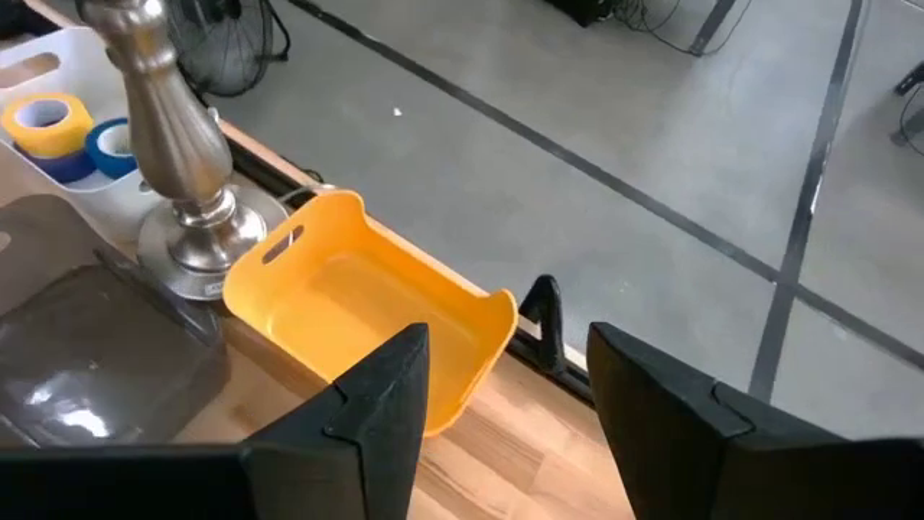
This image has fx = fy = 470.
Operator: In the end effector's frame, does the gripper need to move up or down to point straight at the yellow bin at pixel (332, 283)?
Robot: Down.
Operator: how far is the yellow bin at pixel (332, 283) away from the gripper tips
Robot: 14.1in.
